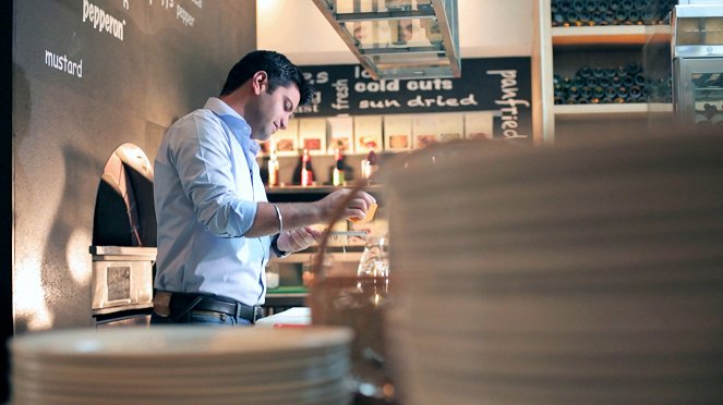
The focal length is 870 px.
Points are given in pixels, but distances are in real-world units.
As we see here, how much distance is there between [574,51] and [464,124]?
1.19 metres

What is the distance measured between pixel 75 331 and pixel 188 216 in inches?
81.8

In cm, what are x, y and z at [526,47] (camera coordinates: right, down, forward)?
(127, -120, 669)

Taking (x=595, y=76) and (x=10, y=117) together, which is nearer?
(x=10, y=117)

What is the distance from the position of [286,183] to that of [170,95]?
2437 mm

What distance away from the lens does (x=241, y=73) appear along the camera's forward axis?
330 cm

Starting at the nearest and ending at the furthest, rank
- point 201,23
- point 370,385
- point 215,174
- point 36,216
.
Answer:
point 370,385 < point 215,174 < point 36,216 < point 201,23

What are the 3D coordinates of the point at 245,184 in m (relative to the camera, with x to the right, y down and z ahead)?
(-0.41, -0.06, 3.07)

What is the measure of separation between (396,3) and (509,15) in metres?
3.38

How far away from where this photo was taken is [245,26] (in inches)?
248

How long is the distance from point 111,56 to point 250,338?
11.6 feet

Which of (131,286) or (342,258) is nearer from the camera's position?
(131,286)

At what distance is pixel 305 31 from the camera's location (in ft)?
21.8

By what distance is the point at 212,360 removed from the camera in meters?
0.57

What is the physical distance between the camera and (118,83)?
4043mm

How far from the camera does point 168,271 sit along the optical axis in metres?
2.81

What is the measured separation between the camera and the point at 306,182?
6984 millimetres

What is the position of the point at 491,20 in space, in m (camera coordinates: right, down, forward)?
(0.98, -1.38, 6.58)

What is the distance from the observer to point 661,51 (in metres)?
5.13

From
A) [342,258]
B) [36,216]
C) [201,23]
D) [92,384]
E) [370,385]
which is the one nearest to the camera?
[92,384]

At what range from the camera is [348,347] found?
697 millimetres

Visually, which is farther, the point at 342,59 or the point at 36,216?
the point at 342,59

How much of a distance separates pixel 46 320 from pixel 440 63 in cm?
227
